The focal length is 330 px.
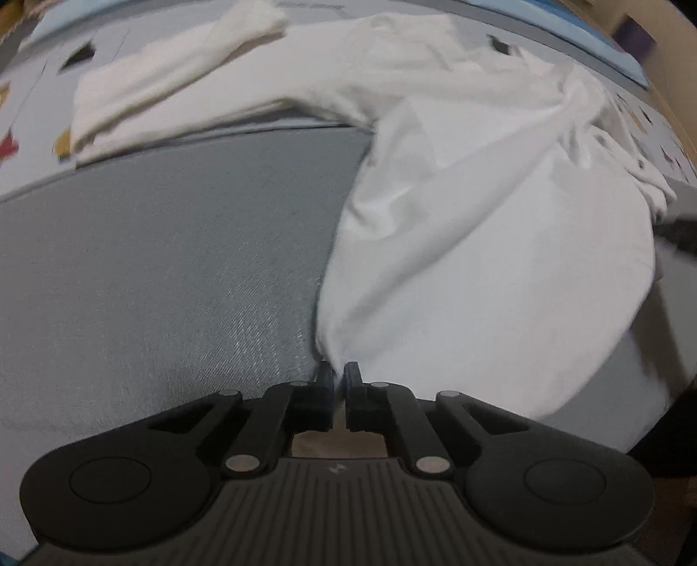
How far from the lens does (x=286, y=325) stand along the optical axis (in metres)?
0.17

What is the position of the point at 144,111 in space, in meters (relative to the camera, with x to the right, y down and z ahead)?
(-0.161, -0.147, 0.198)

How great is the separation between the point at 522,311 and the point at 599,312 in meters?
0.08

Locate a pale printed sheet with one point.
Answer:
(39,87)

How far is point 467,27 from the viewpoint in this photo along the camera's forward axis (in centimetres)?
34.7

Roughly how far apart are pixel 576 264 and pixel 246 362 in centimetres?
23.2

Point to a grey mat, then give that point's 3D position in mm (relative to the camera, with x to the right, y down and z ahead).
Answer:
(165, 261), at (-101, -17, 166)

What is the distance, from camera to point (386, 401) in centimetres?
9.9

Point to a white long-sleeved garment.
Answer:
(471, 209)

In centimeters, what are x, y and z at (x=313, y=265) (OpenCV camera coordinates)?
(-1.6, -1.4, 17.9)

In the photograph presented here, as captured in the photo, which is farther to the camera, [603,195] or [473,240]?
[603,195]

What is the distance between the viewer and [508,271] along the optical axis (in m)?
0.18

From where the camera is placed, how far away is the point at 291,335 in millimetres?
165

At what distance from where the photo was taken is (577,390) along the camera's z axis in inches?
6.70

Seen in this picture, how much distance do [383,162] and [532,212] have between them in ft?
0.38

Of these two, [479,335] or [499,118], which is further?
[499,118]

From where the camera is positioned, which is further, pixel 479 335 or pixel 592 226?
pixel 592 226

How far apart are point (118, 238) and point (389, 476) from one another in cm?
19.6

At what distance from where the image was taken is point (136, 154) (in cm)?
18.6

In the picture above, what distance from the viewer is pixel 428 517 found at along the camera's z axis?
0.145 feet
